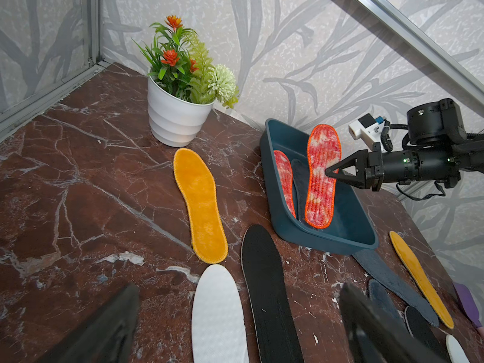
Operator: How far is it, along the gripper's heading, from the fingertips to the black insole at (x=279, y=345)?
Robot: around 8.9 cm
Operator: Approach-axis distance from fingertips to the mottled red-orange insole at (x=323, y=152), please.
Robot: around 38.4 cm
Operator: Which side of the fingers is the black insole at (x=279, y=345) on, and how far over?
Robot: 5.2 cm to the right
